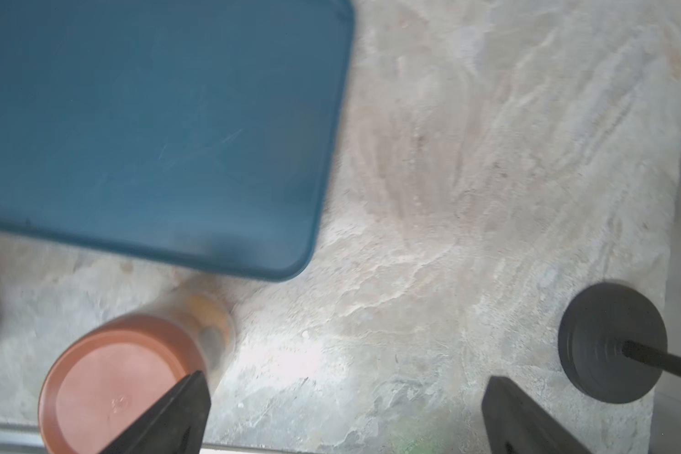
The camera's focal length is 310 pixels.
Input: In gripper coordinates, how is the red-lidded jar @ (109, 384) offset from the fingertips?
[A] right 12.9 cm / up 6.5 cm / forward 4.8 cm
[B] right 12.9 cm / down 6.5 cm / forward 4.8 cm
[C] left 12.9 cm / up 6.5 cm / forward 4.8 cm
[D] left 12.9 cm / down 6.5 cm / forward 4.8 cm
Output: D
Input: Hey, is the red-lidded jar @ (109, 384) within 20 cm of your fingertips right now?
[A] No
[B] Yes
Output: B
